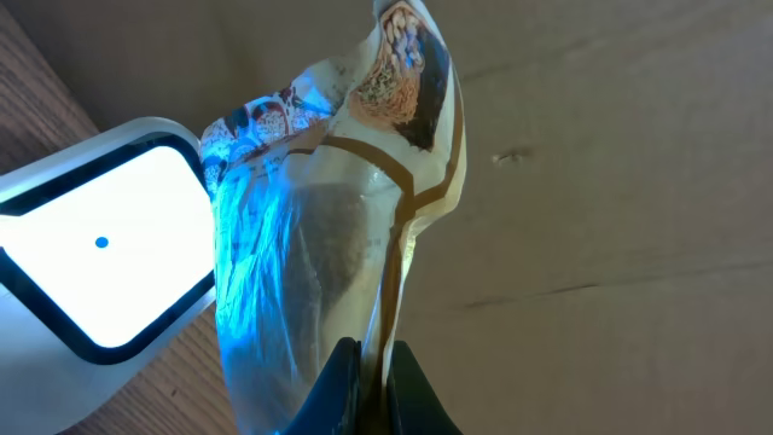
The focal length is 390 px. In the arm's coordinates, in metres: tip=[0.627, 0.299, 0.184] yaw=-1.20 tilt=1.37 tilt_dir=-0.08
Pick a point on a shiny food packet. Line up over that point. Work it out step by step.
Shiny food packet: pixel (333, 209)
Spot straight below the gripper: (37, 407)
Error right in the image ~ -0.015 m (measured in the arm's xy plane; from this camera angle, the point appears right of the landing spot)
Error up in the image ~ 0.038 m
Image right, in the arm's axes = (cos(yaw), sin(yaw)) = (cos(-1.20), sin(-1.20)) = (0.362, -0.932)
Image up, in the arm's axes = (-sin(yaw), cos(yaw)) = (0.932, 0.362)
Move = error right * image right + error up * image up = -0.015 * (0.362, -0.932) + 0.038 * (0.932, 0.362) = (0.030, 0.028) m
Goal = tip + move = (0.627, 0.299) + (0.030, 0.028) = (0.657, 0.327) m
Length of the move = sqrt(0.030**2 + 0.028**2) = 0.041 m
Lined up to begin with (within 0.02 m)? 0.041 >= 0.02, so no
